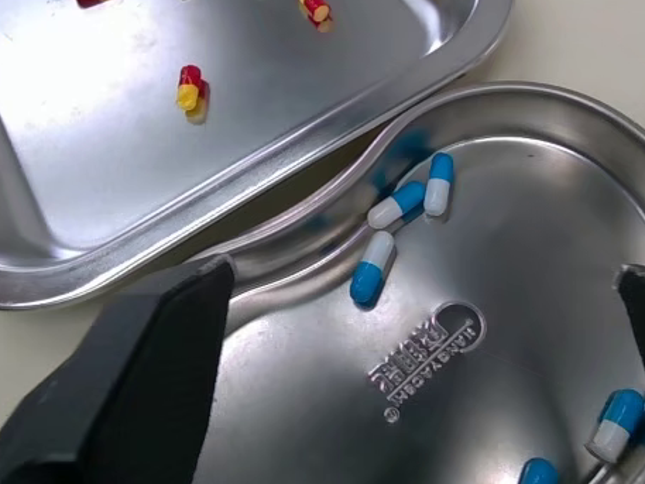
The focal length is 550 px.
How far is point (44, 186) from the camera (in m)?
0.20
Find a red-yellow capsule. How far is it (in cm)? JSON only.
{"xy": [315, 3], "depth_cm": 21.6}
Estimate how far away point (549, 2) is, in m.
0.21
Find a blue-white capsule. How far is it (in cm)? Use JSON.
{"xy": [625, 408], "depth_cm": 14.1}
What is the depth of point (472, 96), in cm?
16.8
